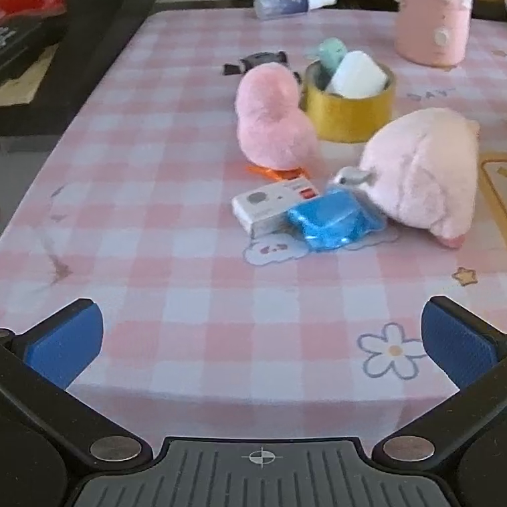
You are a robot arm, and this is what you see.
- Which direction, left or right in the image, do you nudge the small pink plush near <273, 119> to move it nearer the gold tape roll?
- Right.
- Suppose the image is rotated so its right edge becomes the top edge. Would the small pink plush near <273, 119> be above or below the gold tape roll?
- Below.
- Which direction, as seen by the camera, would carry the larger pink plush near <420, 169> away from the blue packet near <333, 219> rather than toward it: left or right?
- Right.
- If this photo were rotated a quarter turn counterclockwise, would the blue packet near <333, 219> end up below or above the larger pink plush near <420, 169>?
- Below.
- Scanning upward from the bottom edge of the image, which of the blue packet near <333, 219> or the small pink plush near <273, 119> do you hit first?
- The blue packet.
